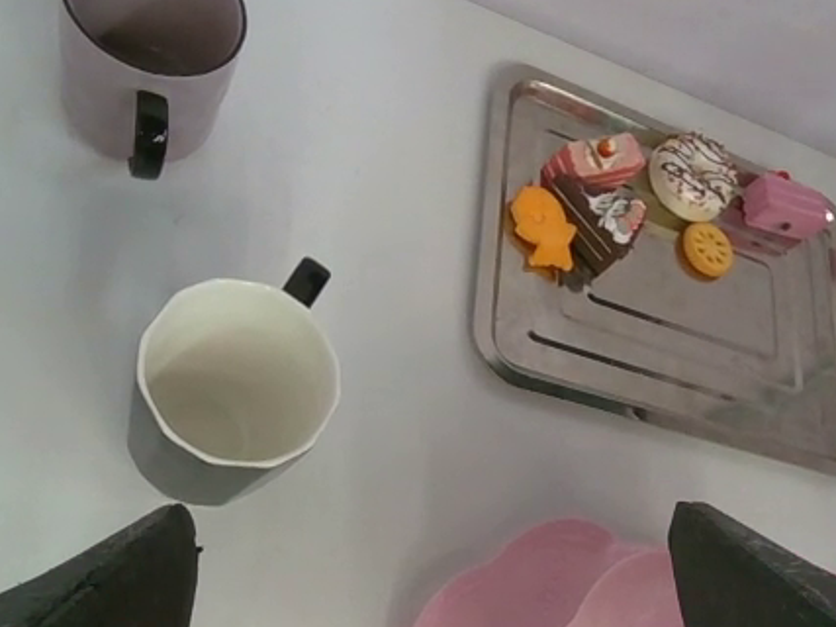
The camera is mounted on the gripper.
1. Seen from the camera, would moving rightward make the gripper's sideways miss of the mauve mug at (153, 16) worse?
yes
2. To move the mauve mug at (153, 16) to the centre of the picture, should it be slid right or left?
right
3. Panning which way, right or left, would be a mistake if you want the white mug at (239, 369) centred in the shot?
right
